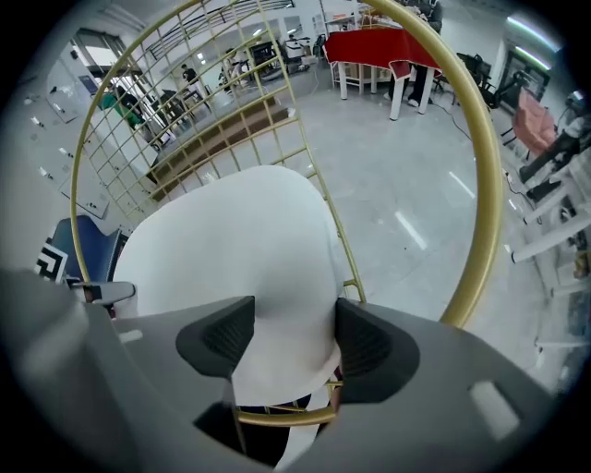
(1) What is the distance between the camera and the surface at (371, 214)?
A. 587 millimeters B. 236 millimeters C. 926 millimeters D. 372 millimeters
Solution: A. 587 millimeters
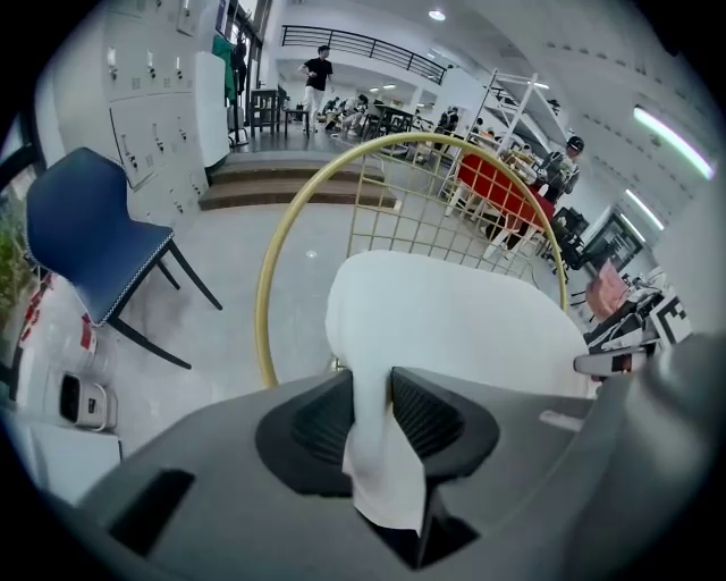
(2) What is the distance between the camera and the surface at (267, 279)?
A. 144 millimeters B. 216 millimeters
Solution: A. 144 millimeters
